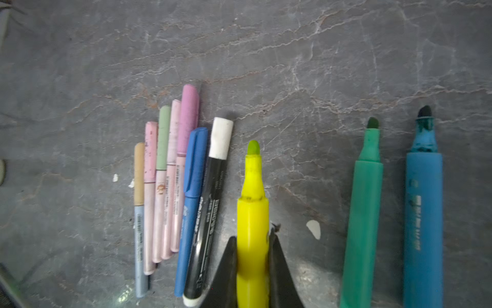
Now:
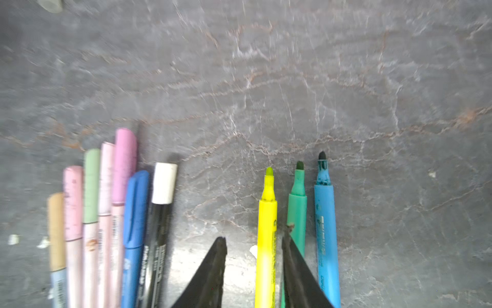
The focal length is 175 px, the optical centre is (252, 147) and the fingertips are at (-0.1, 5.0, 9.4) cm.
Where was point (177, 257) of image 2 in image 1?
[229, 216]
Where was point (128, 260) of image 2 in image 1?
[187, 208]
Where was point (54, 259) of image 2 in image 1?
[136, 195]
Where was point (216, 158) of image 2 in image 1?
[274, 117]
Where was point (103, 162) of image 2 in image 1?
[172, 117]
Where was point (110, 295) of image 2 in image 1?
[172, 234]
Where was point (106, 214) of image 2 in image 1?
[172, 163]
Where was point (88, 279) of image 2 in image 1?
[157, 218]
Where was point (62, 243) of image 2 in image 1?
[142, 184]
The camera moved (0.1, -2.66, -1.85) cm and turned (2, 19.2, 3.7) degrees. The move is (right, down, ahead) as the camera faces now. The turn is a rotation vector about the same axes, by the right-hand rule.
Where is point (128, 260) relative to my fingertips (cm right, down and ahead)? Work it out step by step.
Match in image 1: (187, 208)
Lens distortion: small, but non-square pixels can throw off triangulation
Estimated depth ≈ 13.9 cm
Right of the camera ≈ -9.9 cm
Down from the camera ≈ 8.4 cm
From the fingertips = (right, down, depth) - fingertips = (-9.9, 8.4, 13.9) - (-0.1, 5.0, 9.4) = (-9.8, 3.4, 4.5) cm
Between the fingers? no
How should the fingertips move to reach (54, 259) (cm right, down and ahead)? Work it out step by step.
Match in image 1: (136, 195)
Lens distortion: small
With the camera's turn undone = (136, 195) rotated by (-2, -19.2, -3.7) degrees = (25, 234)
Parallax in x = 25 - 54 = -29 px
Pixels from centre = 25 - 252 = -227 px
Depth = (focal length × move right - pixels from centre × move ahead) / parallax = (175 × 0.1 - (-227) × (-1.85)) / (-29) = (17.5 - 419.95) / (-29) = -402.45 / (-29) = 13.9 cm
Right of the camera ≈ -15.8 cm
Down from the camera ≈ 8.3 cm
From the fingertips = (right, down, depth) - fingertips = (-15.8, 8.3, 13.9) - (-0.1, 5.0, 9.4) = (-15.7, 3.3, 4.5) cm
Between the fingers? no
